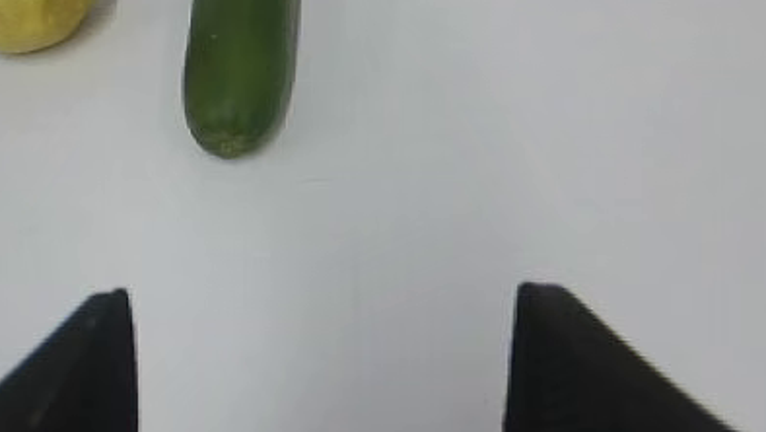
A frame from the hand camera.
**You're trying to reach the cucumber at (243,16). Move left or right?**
left

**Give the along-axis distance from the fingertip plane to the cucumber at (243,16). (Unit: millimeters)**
278 mm

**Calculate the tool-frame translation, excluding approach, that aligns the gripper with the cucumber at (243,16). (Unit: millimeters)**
left: 27 mm / down: 36 mm

